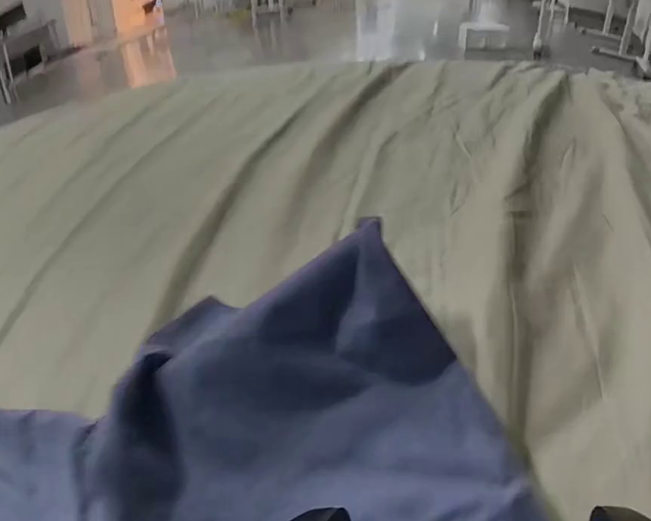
Which is farther out, the surface at (305, 241) or the surface at (624, 410)? Reply in plain English. Answer: Looking at the surface at (305, 241) and the surface at (624, 410), the one further back is the surface at (305, 241).
distance camera the surface at (177, 258)
Reply in plain English. Answer: The distance from the camera to the surface at (177, 258) is 297 millimetres.
From the camera, how far is the surface at (174, 121)? Reply in plain English. Answer: The distance between the camera and the surface at (174, 121) comes out to 531 millimetres.
The surface at (142, 453) is how far from the camera? Reply in plain English. Answer: The surface at (142, 453) is at a depth of 172 millimetres.
Range to the surface at (251, 165)? Reply in plain English. Answer: From where the picture was taken, the surface at (251, 165) is about 386 millimetres away.
What depth does the camera see the surface at (300, 504) at? Reply in plain English. Answer: The depth of the surface at (300, 504) is 153 millimetres.
